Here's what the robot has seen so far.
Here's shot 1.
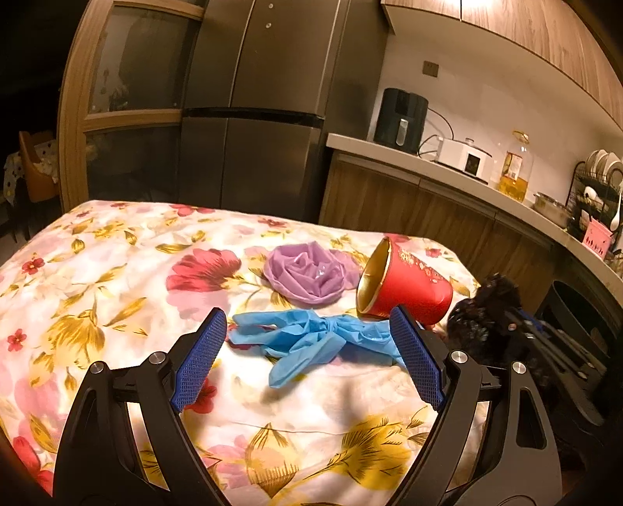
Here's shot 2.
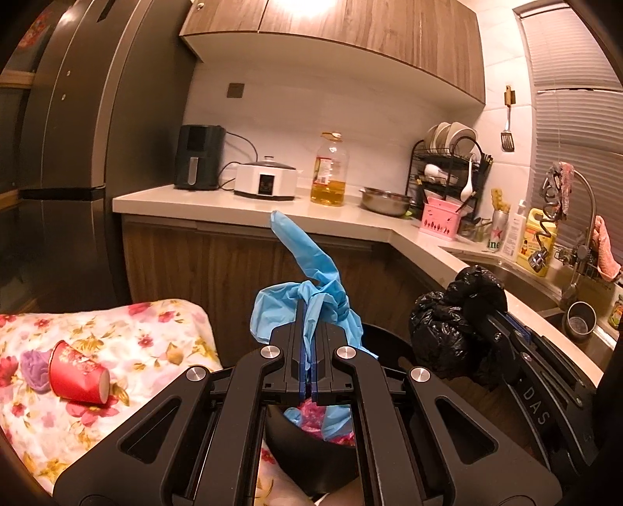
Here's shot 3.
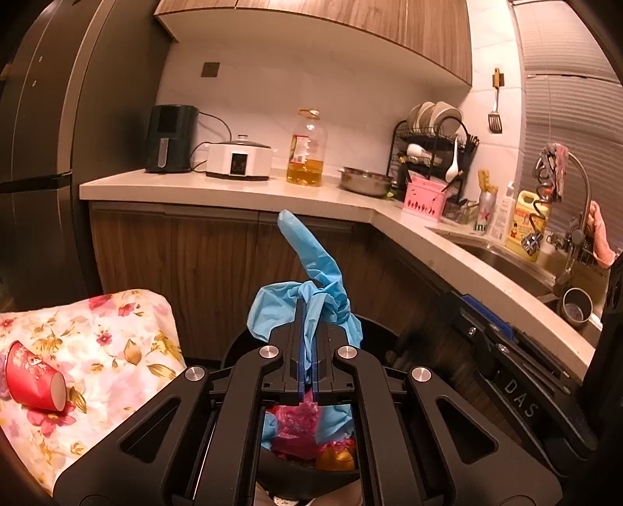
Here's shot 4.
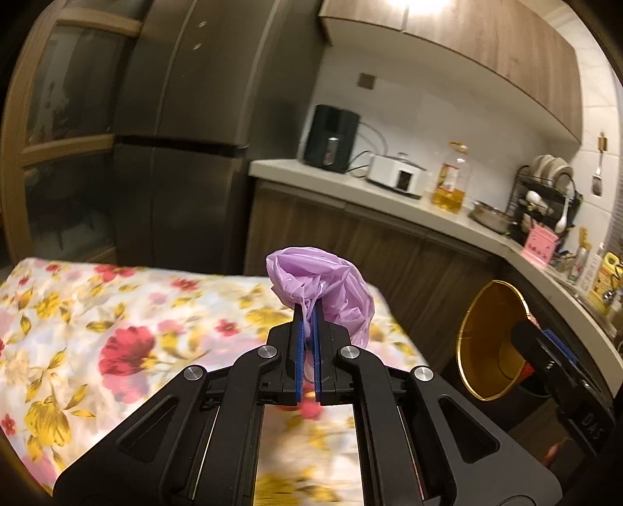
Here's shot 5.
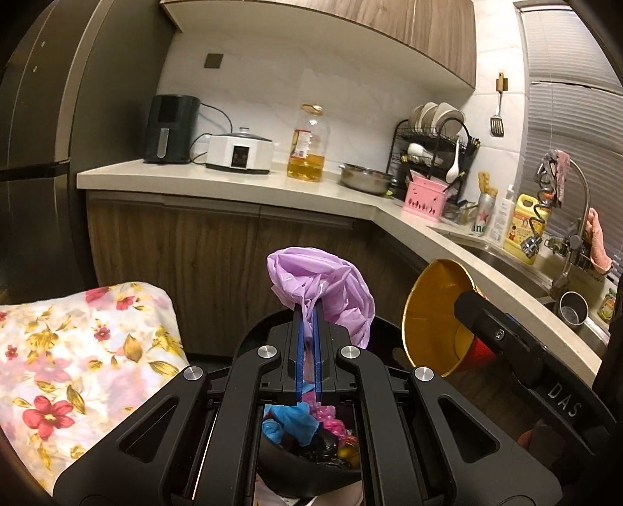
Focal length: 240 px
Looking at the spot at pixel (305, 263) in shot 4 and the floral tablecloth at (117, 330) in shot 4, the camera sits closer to the spot at pixel (305, 263) in shot 4.
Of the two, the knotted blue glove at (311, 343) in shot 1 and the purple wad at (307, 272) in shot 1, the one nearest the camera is the knotted blue glove.
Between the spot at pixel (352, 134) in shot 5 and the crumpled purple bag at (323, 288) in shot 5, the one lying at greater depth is the spot at pixel (352, 134) in shot 5.
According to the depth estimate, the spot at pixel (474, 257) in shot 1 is 68.0 centimeters from the camera.
